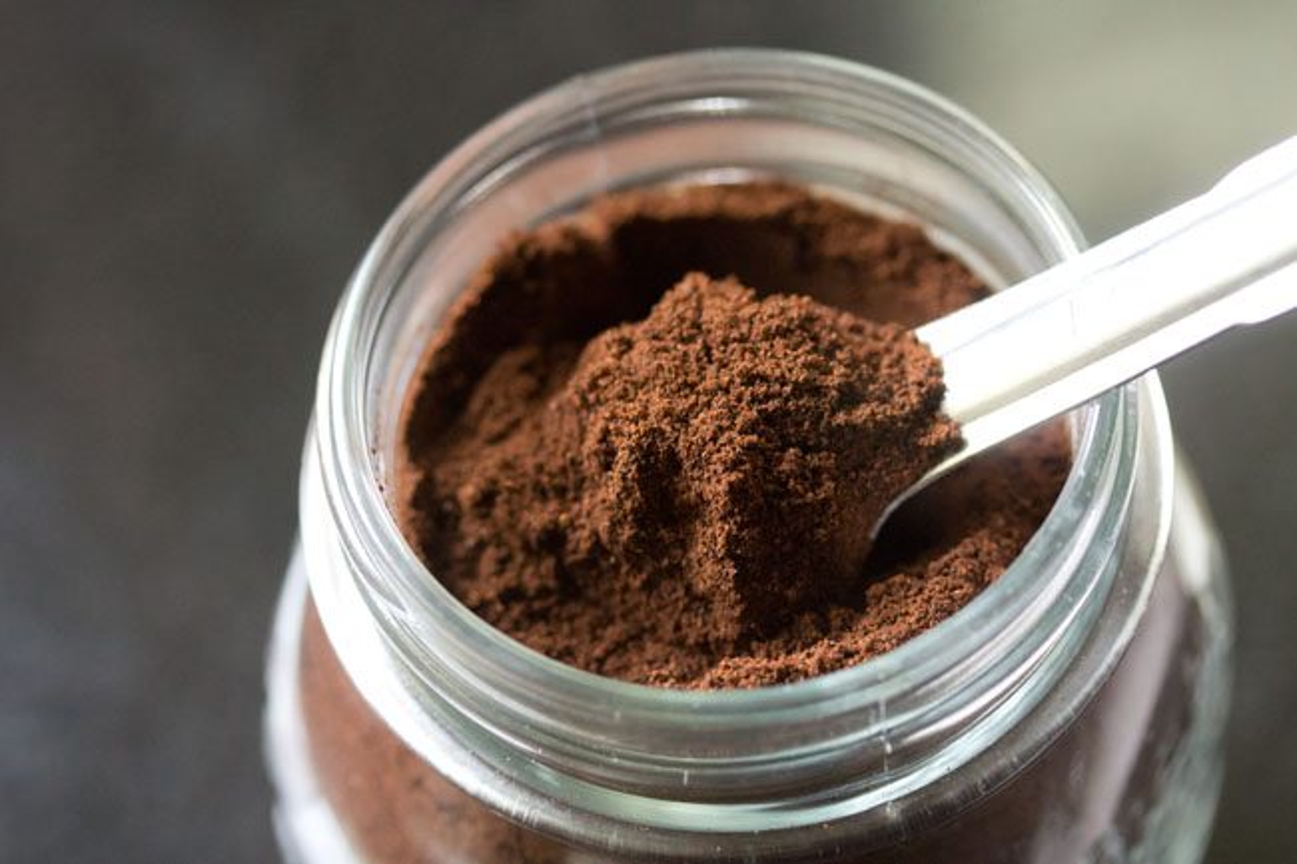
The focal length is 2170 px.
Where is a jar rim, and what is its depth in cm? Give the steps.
Position in the image: (633, 701)
Opposite edges: (316, 455), (1130, 479)
Size in the image = sqrt((1130 - 316)^2 + (479 - 455)^2) = 814 px
Physical size: about 6.9 cm
Depth = focal length * physical size / size in the image = 2170 * 6.9 / 814 = 18.4 cm
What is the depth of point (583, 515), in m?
0.193
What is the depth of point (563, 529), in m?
0.194
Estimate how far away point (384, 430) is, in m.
0.207
